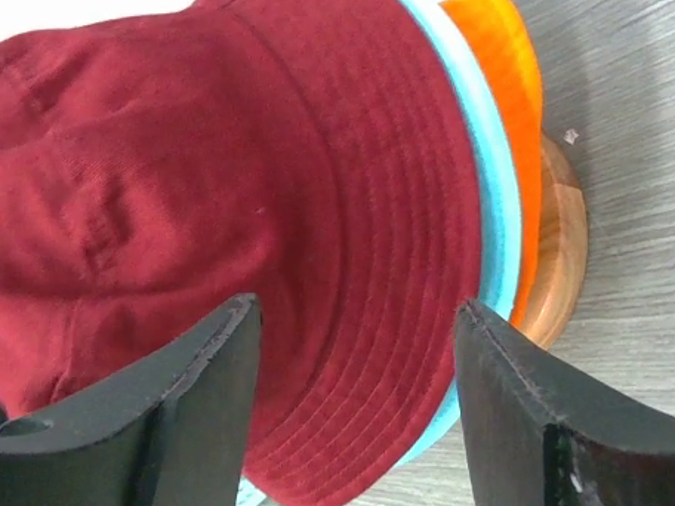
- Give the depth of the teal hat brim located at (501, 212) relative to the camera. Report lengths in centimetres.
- About 22.6 cm.
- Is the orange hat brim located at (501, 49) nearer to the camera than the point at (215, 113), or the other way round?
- The point at (215, 113) sits closer.
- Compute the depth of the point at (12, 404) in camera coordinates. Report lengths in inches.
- 7.8 in, roughly.
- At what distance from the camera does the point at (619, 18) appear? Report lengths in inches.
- It's 11.9 in away.
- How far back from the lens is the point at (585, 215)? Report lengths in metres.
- About 0.302 m from the camera.
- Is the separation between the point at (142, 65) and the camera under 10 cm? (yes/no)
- No
